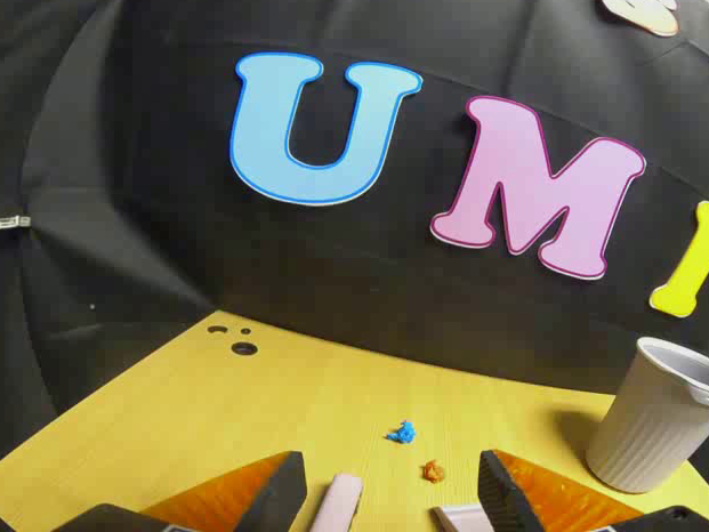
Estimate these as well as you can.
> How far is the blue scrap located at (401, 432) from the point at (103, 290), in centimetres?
86.0 centimetres
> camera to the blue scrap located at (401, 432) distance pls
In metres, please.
0.549 metres
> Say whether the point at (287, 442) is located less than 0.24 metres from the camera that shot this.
no
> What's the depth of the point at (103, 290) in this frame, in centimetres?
83.6 centimetres
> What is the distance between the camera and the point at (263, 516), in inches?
3.9 inches
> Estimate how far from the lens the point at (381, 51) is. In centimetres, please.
58.1 centimetres
